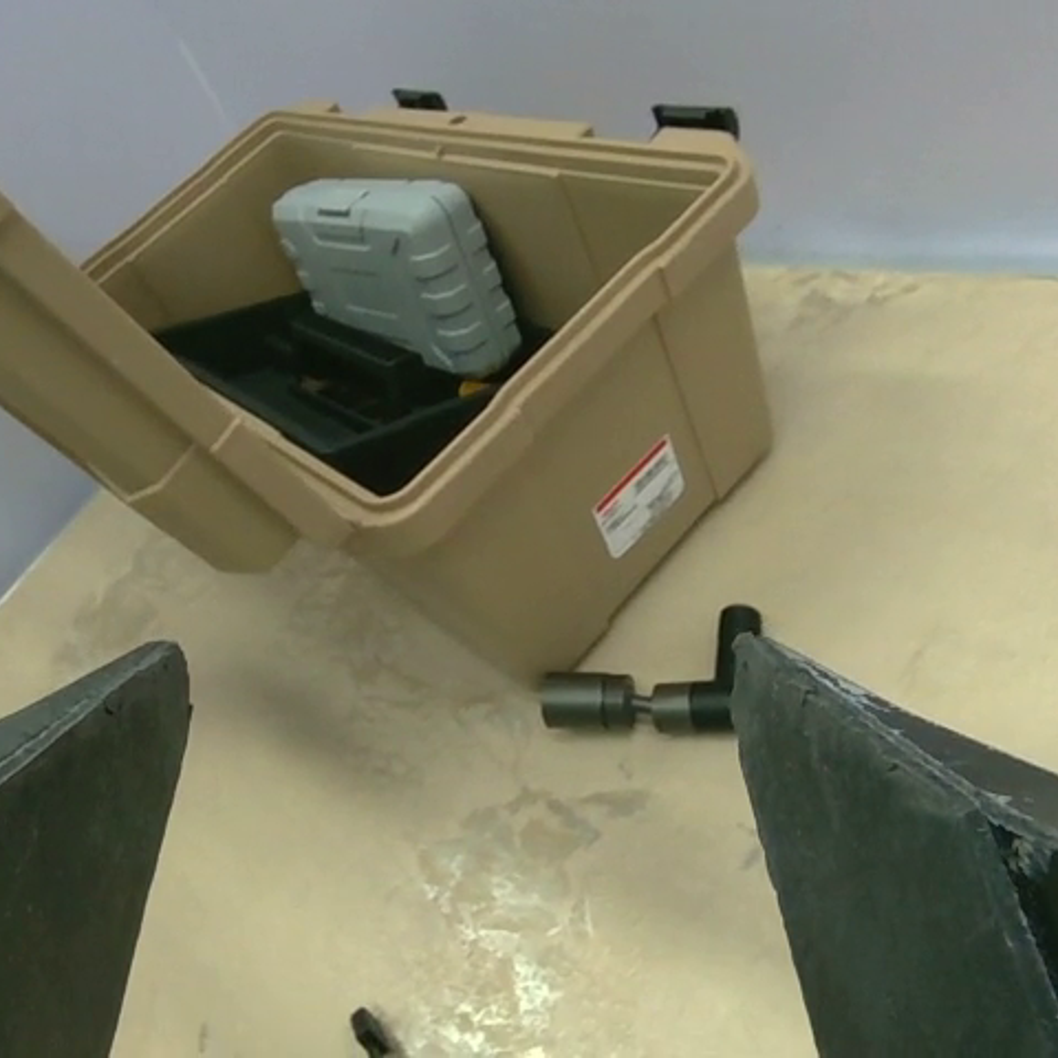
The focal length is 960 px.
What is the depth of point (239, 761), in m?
0.56
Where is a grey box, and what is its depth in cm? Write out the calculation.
Pixel: (393, 265)
Edges: (362, 179), (429, 365)
Span in pixels = √((429 − 362)² + (365 − 179)²) = 198 px
True span ≈ 12.4 cm
Depth = focal length × true span ÷ span in pixels = 960 × 12.4 ÷ 198 = 60.1 cm
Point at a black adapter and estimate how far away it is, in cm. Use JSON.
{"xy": [646, 702], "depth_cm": 44.4}
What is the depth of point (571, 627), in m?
0.47
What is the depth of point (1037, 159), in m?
0.51
